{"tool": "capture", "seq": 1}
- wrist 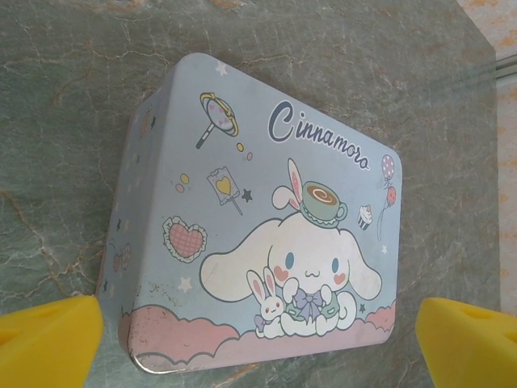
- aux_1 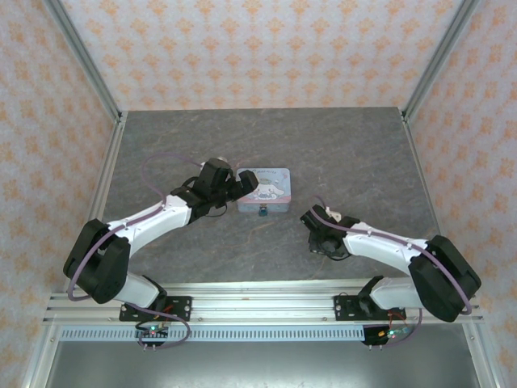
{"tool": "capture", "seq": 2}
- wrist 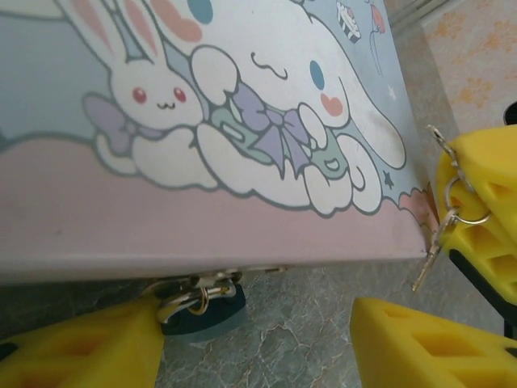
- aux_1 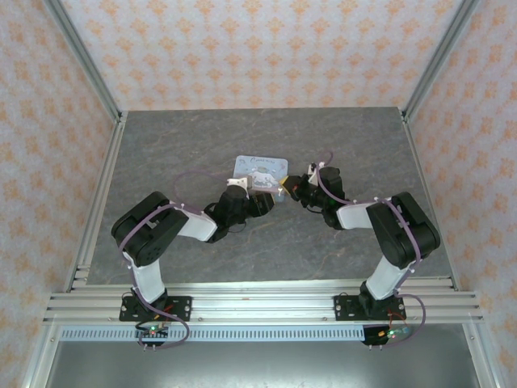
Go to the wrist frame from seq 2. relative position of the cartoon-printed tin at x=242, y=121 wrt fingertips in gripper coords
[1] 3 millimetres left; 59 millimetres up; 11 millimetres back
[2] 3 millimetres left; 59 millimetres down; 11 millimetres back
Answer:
[1] 3 millimetres left; 59 millimetres up; 11 millimetres back
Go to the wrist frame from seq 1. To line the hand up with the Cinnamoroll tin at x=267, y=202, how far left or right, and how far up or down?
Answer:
4 millimetres right; 4 millimetres up
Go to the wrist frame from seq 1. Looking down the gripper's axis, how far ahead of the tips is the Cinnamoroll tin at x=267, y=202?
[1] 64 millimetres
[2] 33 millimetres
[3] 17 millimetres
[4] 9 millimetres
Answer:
[1] 64 millimetres
